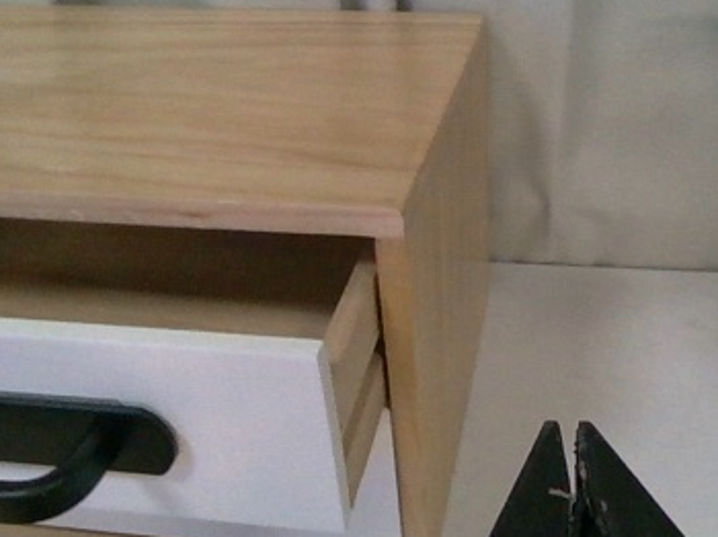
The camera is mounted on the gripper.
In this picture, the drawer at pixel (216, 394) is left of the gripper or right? Left, judging by the image.
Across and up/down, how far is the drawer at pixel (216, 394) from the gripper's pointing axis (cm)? It's 9.0 cm to the left and 9.3 cm down in the gripper's frame.
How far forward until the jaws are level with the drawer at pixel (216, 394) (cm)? Something like 12.1 cm.
